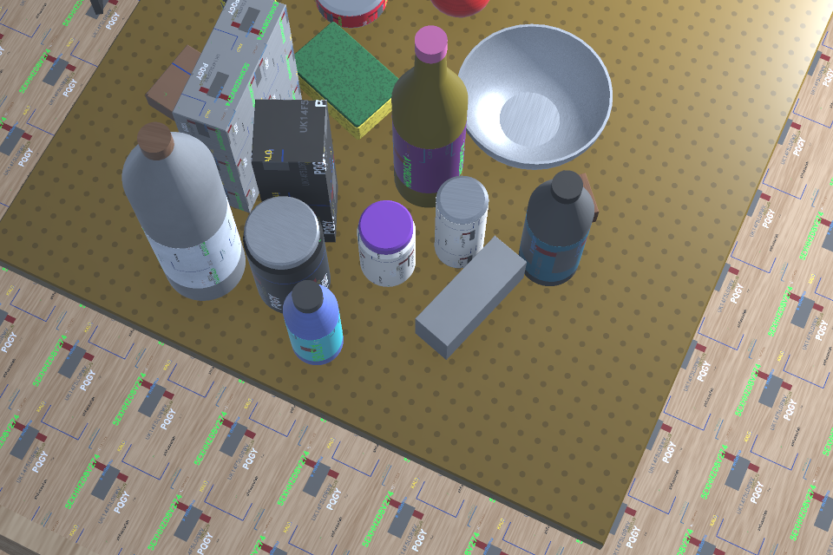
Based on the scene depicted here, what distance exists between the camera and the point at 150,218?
1.275m

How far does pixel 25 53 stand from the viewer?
2.524 meters

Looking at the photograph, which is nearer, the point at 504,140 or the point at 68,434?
the point at 504,140

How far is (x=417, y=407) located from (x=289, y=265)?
0.218 meters

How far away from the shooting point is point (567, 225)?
1.349 m

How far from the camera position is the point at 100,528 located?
222.5 centimetres

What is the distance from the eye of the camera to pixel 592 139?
147.4 cm

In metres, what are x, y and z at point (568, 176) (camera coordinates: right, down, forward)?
(0.146, -0.097, 1.319)

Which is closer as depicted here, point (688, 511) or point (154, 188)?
point (154, 188)

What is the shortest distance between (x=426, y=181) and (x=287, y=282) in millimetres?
192

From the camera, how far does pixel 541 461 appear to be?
4.667 feet

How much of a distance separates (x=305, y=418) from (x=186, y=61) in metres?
0.879

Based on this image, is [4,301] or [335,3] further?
[4,301]

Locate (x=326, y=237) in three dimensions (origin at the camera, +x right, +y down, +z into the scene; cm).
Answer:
(-9.7, -4.4, 149.1)

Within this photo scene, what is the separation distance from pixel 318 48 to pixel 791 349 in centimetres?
114.6

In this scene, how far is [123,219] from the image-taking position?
151.5cm

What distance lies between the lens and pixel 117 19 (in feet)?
8.361
